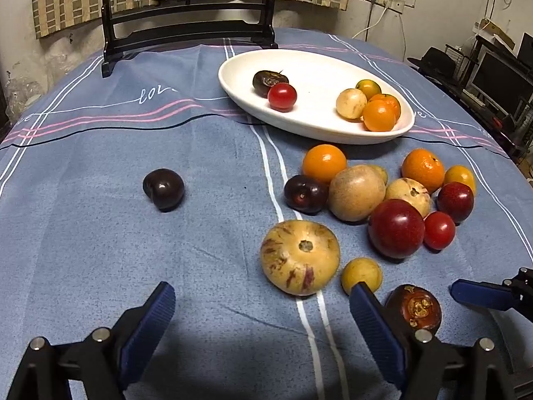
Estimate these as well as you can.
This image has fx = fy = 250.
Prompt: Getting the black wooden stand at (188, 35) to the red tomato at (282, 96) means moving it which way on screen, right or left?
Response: right

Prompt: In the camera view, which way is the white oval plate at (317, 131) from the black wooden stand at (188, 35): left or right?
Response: right

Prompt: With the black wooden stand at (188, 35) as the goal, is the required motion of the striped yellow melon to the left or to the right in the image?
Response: left

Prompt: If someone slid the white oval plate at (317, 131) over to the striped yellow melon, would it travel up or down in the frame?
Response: down

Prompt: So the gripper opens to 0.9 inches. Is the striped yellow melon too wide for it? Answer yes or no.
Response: Yes

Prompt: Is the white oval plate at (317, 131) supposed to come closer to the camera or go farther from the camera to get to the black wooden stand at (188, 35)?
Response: farther

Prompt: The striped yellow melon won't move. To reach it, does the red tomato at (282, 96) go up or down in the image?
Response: down

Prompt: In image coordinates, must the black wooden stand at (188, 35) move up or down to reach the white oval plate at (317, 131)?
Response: down

